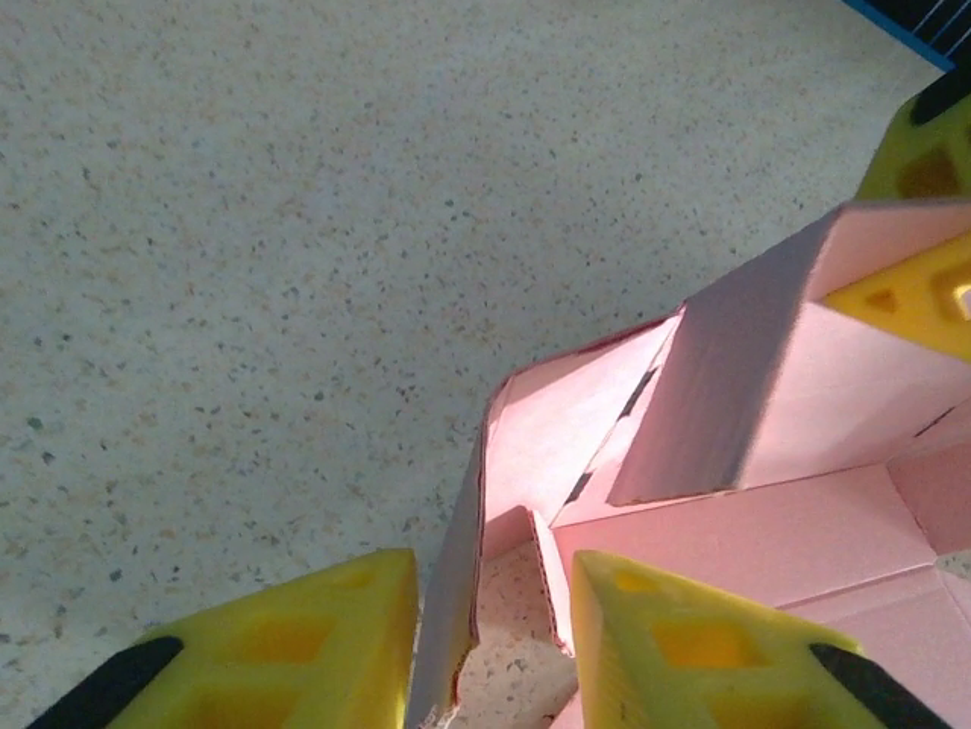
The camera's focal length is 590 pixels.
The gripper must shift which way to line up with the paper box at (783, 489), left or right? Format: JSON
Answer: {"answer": "right"}
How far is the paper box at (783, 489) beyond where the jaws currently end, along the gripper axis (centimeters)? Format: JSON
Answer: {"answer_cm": 10.9}
